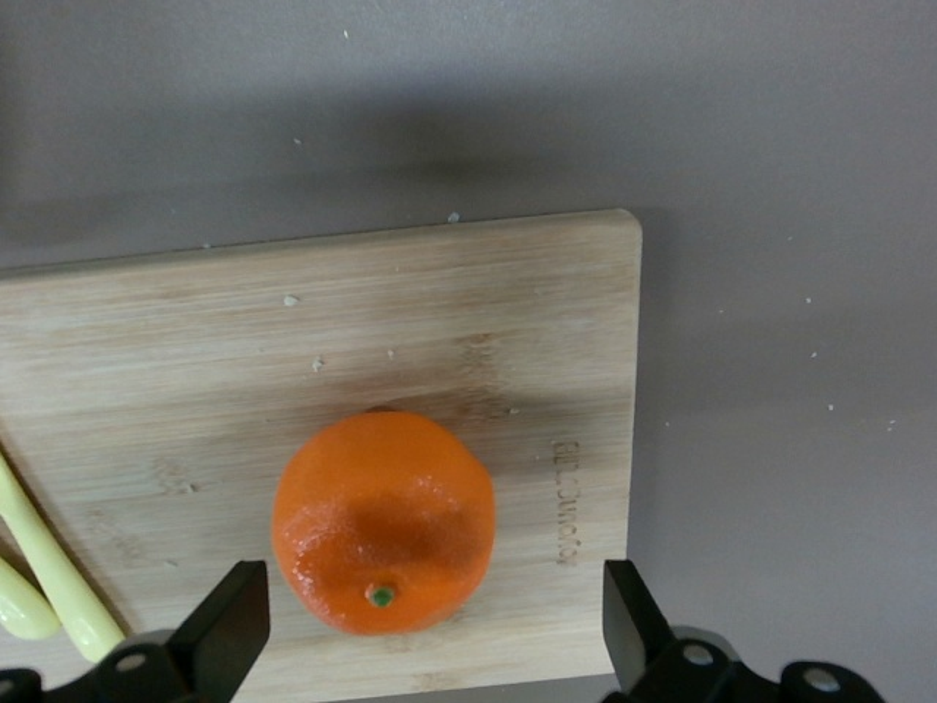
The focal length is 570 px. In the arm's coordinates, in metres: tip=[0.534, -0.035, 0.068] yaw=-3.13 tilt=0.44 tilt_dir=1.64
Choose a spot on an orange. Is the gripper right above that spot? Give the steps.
Orange: pixel (384, 544)
Where the gripper would land: (437, 559)
Offset right in the picture ~ -0.016 m
Offset up in the picture ~ 0.006 m
Picture right, in the arm's axes = (cos(yaw), sin(yaw)) = (cos(-3.13), sin(-3.13)) = (-1.000, -0.012)
Picture up, in the arm's axes = (-sin(yaw), cos(yaw)) = (0.012, -1.000)
Move = offset right * picture right + offset up * picture up = -0.016 * (-1.000, -0.012) + 0.006 * (0.012, -1.000) = (0.016, -0.006) m
Goal = tip + move = (0.534, -0.035) + (0.016, -0.006) = (0.550, -0.041) m
Distance to move = sqrt(0.016**2 + (-0.006)**2) = 0.017 m
Lined up (within 0.02 m)? 0.017 < 0.02, so yes
